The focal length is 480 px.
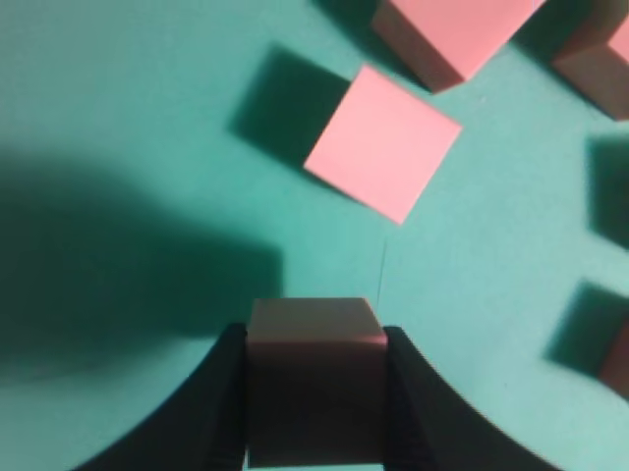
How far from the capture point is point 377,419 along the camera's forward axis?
0.339 feet

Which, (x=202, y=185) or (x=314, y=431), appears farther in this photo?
(x=202, y=185)

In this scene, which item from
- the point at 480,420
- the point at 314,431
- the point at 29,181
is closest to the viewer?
the point at 480,420

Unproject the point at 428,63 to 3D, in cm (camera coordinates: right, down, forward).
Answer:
(3.1, -4.3, 13.5)

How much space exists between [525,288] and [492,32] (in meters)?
0.085

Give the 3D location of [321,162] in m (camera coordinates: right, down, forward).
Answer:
(0.001, -0.014, 0.124)

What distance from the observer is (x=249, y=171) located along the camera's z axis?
15.2 cm

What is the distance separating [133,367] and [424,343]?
9.6cm

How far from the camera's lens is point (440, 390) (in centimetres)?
8.7

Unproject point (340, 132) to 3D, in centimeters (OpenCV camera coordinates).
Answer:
(0.6, -2.2, 12.4)

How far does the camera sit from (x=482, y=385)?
6.53 inches

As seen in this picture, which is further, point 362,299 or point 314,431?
point 362,299

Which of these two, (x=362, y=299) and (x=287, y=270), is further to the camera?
(x=287, y=270)

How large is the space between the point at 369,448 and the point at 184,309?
0.078 meters

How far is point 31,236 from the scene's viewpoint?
15.1 cm

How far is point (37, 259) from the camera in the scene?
0.499ft

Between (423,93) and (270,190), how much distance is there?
0.188ft

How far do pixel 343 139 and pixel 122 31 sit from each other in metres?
0.077

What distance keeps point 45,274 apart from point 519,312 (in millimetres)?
155

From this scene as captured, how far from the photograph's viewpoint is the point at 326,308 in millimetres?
120

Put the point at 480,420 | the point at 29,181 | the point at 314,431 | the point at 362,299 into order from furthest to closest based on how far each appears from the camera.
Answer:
the point at 29,181 → the point at 362,299 → the point at 314,431 → the point at 480,420

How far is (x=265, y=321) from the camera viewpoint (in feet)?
0.364

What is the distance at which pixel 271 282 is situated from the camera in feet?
0.514
